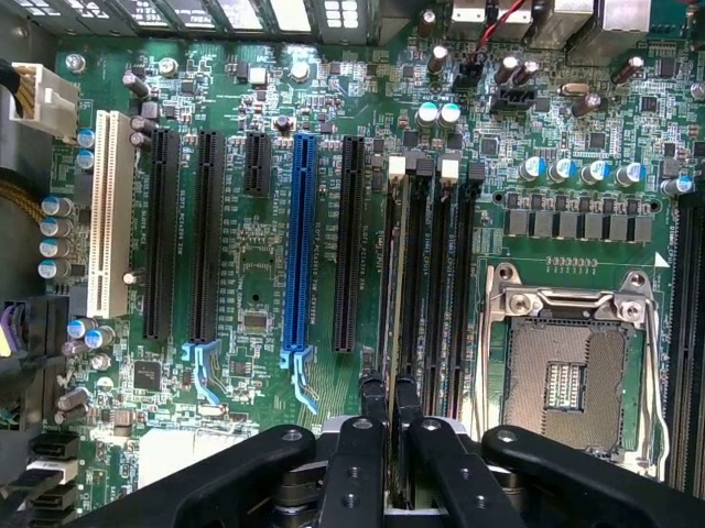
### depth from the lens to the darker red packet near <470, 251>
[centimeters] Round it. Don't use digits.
Darker red packet not found.

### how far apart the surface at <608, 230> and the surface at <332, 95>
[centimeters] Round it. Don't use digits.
Thirteen centimetres.

